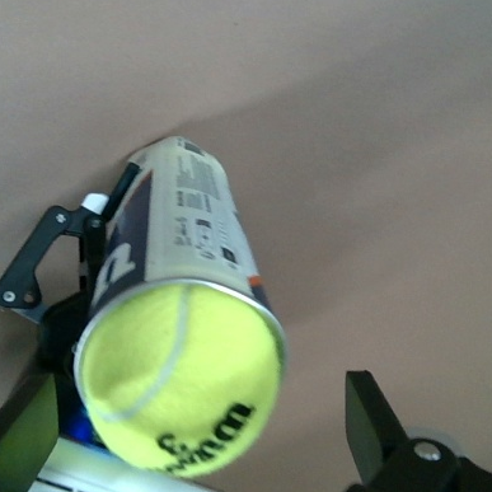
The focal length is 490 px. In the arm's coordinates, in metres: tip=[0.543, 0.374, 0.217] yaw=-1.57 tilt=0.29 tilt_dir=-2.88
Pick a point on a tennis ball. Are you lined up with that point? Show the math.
Tennis ball: at (181, 375)
Going straight down, the gripper lands at: (201, 380)
Error right in the image ≈ -0.007 m
Error up in the image ≈ 0.011 m
Image right, in the arm's axes = (cos(yaw), sin(yaw)) = (cos(-1.57), sin(-1.57)) = (0.001, -1.000)
Image up, in the arm's axes = (-sin(yaw), cos(yaw)) = (1.000, 0.001)
Move = error right * image right + error up * image up = -0.007 * (0.001, -1.000) + 0.011 * (1.000, 0.001) = (0.011, 0.007) m
Target = tip + move = (0.543, 0.374) + (0.011, 0.007) = (0.554, 0.381) m
Length of the move = sqrt(0.011^2 + 0.007^2) = 0.013 m
Lined up (within 0.02 m)? 0.013 < 0.02, so yes
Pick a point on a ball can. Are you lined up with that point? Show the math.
Ball can: at (186, 230)
Going straight down, the gripper lands at: (201, 380)
Error right in the image ≈ -0.004 m
Error up in the image ≈ 0.034 m
Image right, in the arm's axes = (cos(yaw), sin(yaw)) = (cos(-1.57), sin(-1.57)) = (0.001, -1.000)
Image up, in the arm's axes = (-sin(yaw), cos(yaw)) = (1.000, 0.001)
Move = error right * image right + error up * image up = -0.004 * (0.001, -1.000) + 0.034 * (1.000, 0.001) = (0.034, 0.004) m
Target = tip + move = (0.543, 0.374) + (0.034, 0.004) = (0.577, 0.378) m
Length of the move = sqrt(0.034^2 + 0.004^2) = 0.034 m
Lined up (within 0.02 m)? 0.034 >= 0.02, so no
